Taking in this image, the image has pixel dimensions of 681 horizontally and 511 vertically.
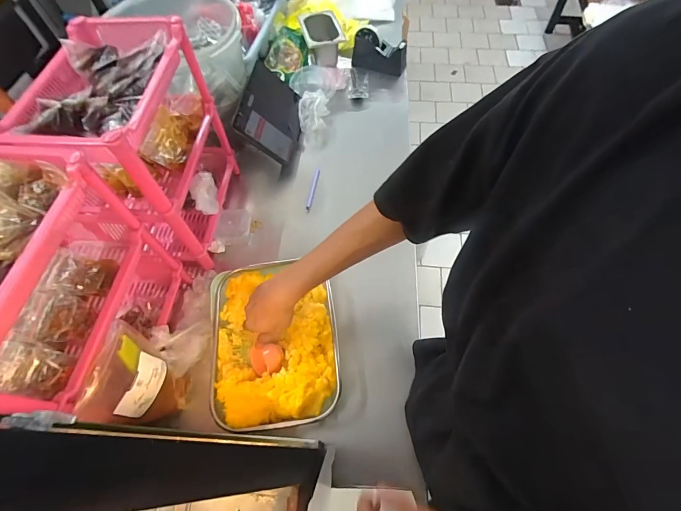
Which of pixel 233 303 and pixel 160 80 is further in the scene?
pixel 233 303

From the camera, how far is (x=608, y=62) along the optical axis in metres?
0.20

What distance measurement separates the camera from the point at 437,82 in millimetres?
2207

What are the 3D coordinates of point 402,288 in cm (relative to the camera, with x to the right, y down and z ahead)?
(13.2, 7.0, 73.1)

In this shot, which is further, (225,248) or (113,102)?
(225,248)

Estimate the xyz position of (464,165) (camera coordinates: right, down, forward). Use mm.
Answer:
(125, -91, 347)

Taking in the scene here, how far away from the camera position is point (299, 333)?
0.60m

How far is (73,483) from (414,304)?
61.2 cm

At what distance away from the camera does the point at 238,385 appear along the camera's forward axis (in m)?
0.56

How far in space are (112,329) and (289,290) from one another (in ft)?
0.82

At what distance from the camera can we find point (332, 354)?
0.60m

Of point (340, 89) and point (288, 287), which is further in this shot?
point (340, 89)

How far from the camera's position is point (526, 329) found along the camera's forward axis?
0.28 metres

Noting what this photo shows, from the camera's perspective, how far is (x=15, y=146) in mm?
428

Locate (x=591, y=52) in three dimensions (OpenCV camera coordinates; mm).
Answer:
(151, -122, 207)

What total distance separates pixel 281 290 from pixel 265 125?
0.50m

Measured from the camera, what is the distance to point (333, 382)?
1.890 ft

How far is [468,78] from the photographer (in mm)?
2239

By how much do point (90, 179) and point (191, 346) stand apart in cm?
29.7

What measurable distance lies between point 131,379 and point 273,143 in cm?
57.8

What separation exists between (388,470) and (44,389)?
20.04 inches

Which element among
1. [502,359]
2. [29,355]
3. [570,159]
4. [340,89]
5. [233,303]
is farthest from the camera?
[340,89]

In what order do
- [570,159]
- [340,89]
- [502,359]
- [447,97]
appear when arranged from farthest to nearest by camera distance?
[447,97] > [340,89] > [502,359] > [570,159]
